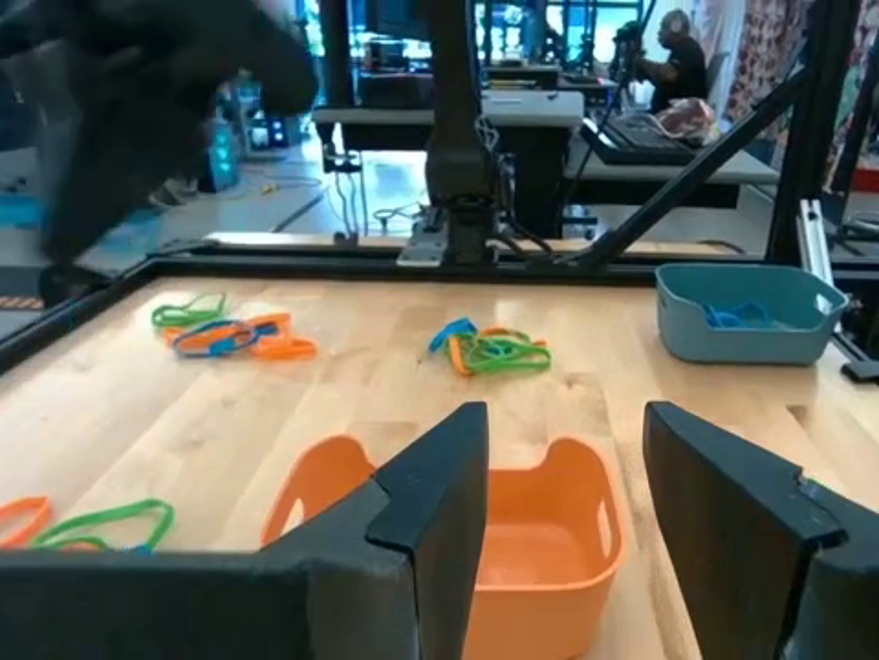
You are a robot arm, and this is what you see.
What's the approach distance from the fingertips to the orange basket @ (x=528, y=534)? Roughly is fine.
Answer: About 17 cm along the axis.
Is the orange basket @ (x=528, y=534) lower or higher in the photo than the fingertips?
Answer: The orange basket @ (x=528, y=534) is lower in the photo.
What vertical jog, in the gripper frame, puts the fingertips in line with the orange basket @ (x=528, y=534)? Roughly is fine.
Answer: Go 16 cm down.
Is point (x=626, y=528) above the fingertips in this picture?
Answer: No.
